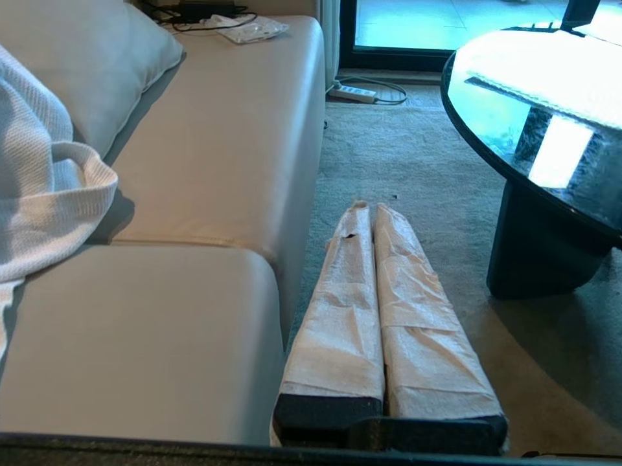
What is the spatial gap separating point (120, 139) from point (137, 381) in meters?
0.385

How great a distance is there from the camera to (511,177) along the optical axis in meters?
0.547

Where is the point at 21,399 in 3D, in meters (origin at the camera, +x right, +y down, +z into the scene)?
(-0.216, 0.124, 0.320)

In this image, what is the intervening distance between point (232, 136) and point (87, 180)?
208mm

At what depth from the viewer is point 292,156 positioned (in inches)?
24.32

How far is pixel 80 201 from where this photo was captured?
458 mm

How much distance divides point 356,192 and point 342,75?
849 millimetres

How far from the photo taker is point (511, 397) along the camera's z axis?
75.8 centimetres

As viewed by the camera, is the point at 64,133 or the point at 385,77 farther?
the point at 385,77

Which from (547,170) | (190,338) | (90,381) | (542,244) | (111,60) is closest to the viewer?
(90,381)

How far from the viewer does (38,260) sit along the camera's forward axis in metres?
0.423

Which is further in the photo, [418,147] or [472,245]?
[418,147]

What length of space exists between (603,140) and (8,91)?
0.752m

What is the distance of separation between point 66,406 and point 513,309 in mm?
863

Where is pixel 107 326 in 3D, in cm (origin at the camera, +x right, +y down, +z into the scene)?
(-18.0, 8.3, 37.8)

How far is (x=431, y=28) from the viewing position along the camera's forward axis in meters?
1.945

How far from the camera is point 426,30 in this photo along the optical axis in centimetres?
195.9

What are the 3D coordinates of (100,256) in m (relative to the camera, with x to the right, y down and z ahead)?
(-0.222, 0.025, 0.452)

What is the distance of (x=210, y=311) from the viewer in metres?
0.399

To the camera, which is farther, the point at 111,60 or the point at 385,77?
the point at 385,77

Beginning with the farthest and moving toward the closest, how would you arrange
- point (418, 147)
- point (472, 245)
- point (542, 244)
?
point (418, 147) > point (472, 245) > point (542, 244)

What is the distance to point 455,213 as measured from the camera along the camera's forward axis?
3.779ft

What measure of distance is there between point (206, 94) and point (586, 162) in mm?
582
